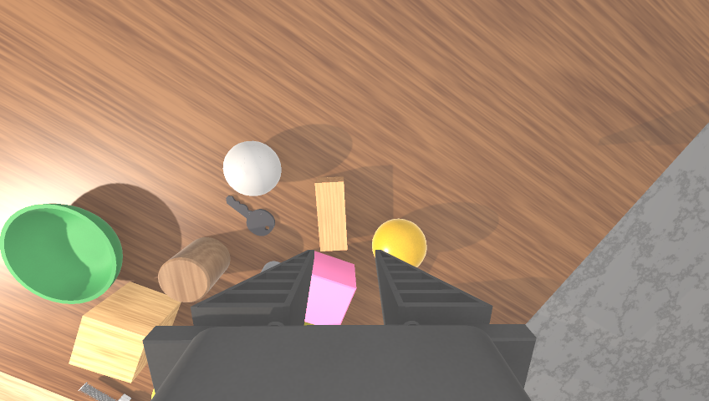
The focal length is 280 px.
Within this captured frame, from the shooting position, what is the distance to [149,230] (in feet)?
0.766

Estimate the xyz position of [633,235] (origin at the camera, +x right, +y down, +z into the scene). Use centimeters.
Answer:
(106.3, 13.2, 106.7)

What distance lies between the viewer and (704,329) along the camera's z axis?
1.194m

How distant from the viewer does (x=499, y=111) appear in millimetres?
220

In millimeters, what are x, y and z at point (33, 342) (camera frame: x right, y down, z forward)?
(-294, 130, 256)

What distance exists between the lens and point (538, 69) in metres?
0.214

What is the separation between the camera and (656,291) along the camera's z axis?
113.6cm

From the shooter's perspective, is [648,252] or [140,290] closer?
[140,290]

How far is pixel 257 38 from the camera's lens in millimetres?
201

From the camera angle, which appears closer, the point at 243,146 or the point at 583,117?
the point at 243,146

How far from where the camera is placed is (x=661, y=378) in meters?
1.254

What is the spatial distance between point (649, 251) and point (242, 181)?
1530mm

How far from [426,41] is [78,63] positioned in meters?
0.251

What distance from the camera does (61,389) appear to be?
27.0 cm

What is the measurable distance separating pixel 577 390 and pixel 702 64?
5.197 feet

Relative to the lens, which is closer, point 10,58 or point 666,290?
point 10,58

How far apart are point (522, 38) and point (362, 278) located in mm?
229
